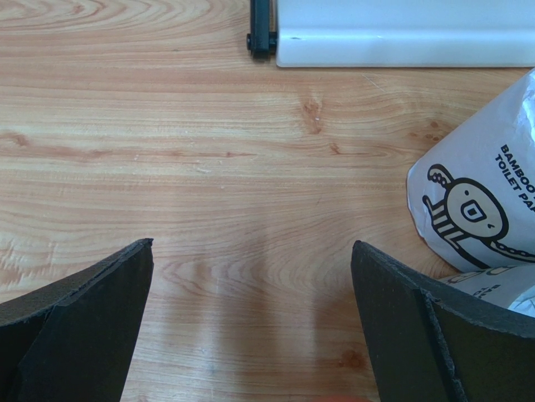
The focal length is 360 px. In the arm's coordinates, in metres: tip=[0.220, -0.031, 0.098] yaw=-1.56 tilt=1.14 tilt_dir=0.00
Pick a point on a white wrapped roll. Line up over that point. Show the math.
White wrapped roll: at (511, 193)
Going straight down, the gripper lands at: (249, 270)
Offset right in the image ≈ 0.117 m
Offset up in the image ≈ 0.028 m
Image right, in the arm's axes = (cos(yaw), sin(yaw)) = (cos(-1.56), sin(-1.56)) = (0.011, -1.000)
Image up, in the arm's axes = (-sin(yaw), cos(yaw)) = (1.000, 0.011)
Move = offset right × image right + offset up × image up = 0.117 × (0.011, -1.000) + 0.028 × (1.000, 0.011) = (0.029, -0.117) m
Target = tip + move = (0.220, -0.031) + (0.029, -0.117) = (0.249, -0.148) m
Length of the move = √(0.029² + (-0.117)²) = 0.121 m
Already lined up (within 0.02 m)? 0.121 ≥ 0.02, so no
